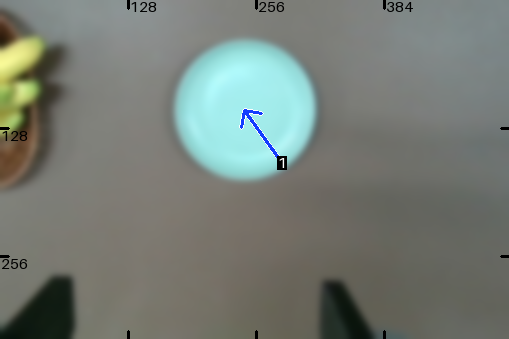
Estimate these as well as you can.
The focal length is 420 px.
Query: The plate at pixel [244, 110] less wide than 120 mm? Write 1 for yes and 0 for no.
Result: 0
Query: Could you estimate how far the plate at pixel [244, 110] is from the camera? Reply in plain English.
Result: 620 mm or so.
